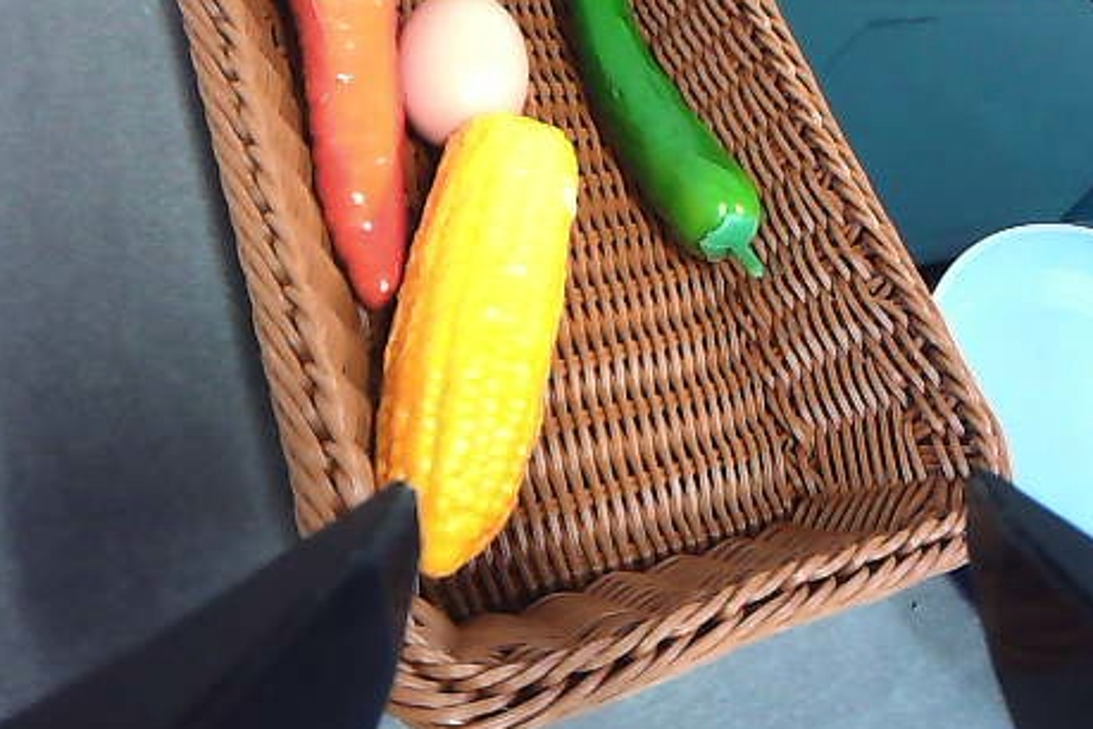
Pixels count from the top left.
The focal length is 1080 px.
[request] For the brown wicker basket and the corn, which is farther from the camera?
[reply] The brown wicker basket.
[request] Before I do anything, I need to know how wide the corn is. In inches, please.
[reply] Roughly 1.7 inches.
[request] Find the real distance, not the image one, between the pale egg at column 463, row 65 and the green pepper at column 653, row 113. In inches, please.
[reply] Roughly 2.8 inches.
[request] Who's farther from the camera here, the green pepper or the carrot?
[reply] The green pepper.
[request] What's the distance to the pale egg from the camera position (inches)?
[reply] Roughly 13.8 inches.
